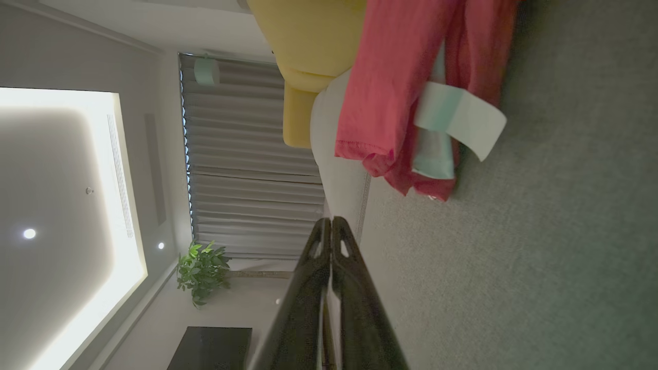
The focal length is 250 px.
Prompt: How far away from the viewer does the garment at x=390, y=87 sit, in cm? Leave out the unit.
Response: 15.4

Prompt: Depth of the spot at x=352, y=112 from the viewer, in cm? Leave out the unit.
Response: 21.8

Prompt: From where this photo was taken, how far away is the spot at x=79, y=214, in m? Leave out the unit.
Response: 2.091

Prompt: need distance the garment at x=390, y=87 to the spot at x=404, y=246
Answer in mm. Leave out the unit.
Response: 149

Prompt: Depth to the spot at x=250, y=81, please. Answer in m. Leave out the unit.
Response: 3.305

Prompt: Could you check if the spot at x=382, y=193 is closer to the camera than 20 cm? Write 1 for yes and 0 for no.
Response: 0

